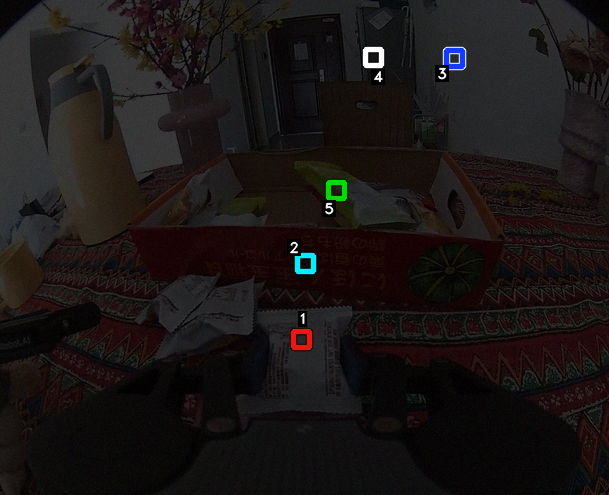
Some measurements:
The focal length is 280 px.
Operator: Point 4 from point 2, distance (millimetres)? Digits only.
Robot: 3010
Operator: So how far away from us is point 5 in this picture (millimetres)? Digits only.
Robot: 220
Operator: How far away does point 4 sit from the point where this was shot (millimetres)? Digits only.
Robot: 2169
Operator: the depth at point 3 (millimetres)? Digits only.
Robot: 1213
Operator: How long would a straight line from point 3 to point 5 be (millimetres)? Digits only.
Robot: 1884
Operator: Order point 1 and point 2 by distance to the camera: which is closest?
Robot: point 1
